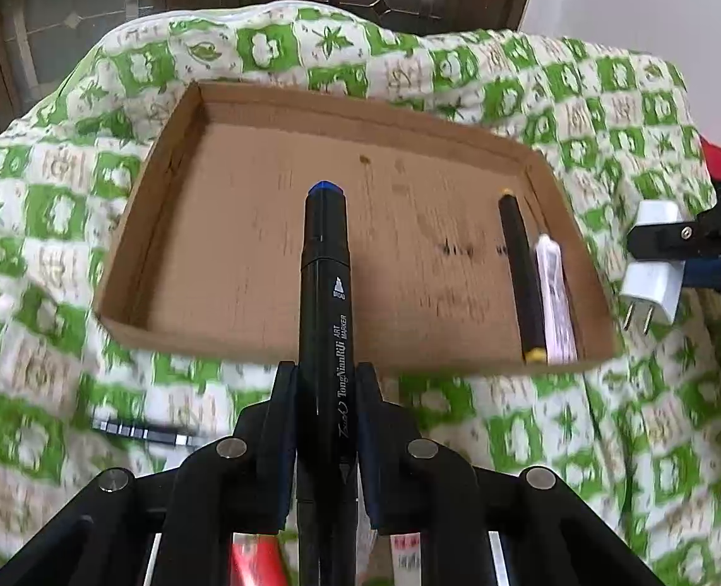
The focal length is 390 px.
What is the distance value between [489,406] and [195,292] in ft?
0.604

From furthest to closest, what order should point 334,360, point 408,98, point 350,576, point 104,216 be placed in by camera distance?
point 408,98
point 104,216
point 334,360
point 350,576

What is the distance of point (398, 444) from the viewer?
0.265 ft

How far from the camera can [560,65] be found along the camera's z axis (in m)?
0.294

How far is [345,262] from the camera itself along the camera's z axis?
0.448ft

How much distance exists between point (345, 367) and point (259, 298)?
113 mm

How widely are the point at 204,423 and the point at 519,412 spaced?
18.5 centimetres

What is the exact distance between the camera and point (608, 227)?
29.7 cm

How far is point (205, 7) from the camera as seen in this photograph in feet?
2.368

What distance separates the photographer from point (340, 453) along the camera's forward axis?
0.098 metres

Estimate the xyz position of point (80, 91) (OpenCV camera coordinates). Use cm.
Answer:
(-20.6, -14.9, 20.3)

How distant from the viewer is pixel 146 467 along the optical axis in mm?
161

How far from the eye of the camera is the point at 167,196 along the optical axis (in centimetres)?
22.1

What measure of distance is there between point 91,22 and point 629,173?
1.199 metres

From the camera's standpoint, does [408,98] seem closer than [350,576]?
No

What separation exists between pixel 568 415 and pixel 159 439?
24.7 centimetres

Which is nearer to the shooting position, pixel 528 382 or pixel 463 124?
pixel 528 382

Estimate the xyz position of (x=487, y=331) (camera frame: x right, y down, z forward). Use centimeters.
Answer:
(8.1, 2.5, 23.9)

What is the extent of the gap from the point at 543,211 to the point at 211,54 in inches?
11.59

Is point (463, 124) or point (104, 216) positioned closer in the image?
point (104, 216)

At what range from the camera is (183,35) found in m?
0.211

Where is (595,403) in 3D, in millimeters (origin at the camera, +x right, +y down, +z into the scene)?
(166, 78, 228)

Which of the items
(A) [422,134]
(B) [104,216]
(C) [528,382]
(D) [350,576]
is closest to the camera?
(D) [350,576]
